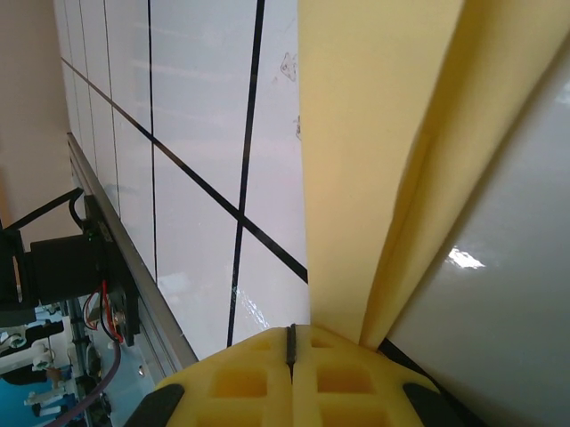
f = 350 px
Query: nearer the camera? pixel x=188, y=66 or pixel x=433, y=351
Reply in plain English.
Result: I'd say pixel x=433, y=351.
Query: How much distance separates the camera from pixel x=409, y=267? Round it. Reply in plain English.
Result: Approximately 7cm.
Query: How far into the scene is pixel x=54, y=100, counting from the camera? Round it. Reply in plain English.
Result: 52cm, roughly.
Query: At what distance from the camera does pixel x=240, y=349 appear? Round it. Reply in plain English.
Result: Estimated at 8cm.
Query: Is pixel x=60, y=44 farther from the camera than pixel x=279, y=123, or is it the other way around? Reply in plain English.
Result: I'd go with pixel x=60, y=44.
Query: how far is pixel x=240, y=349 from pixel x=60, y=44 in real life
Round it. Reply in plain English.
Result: ~55cm
